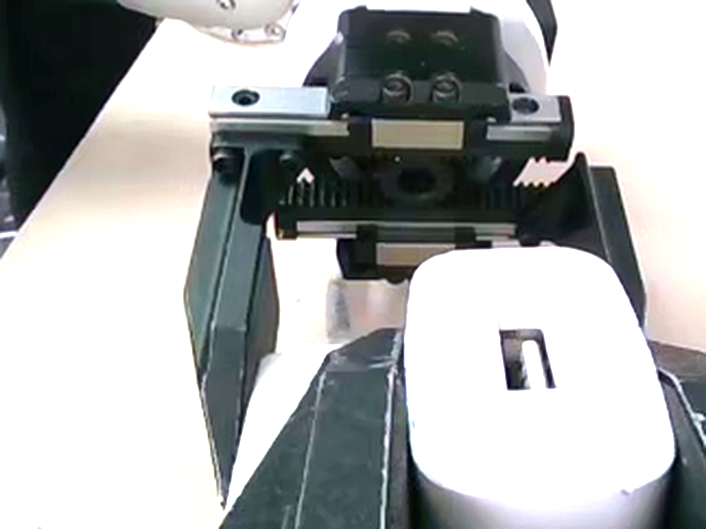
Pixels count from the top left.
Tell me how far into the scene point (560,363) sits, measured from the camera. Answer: about 7.7 cm
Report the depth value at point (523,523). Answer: about 6.7 cm
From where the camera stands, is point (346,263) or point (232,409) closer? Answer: point (232,409)
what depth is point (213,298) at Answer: about 15.6 cm
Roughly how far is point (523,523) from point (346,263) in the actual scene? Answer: about 14.0 cm
